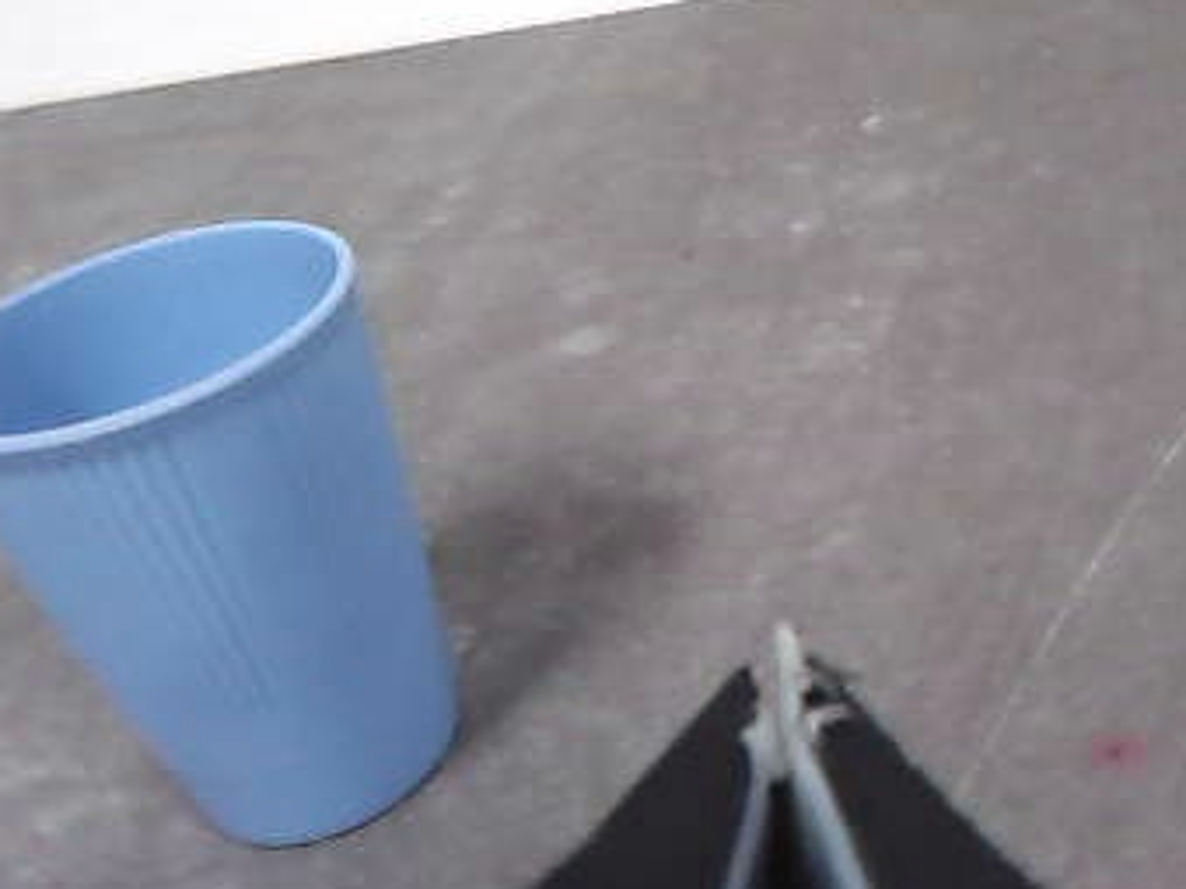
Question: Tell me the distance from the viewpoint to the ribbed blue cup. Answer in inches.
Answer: About 10.1 inches

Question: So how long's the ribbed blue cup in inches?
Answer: About 4.8 inches

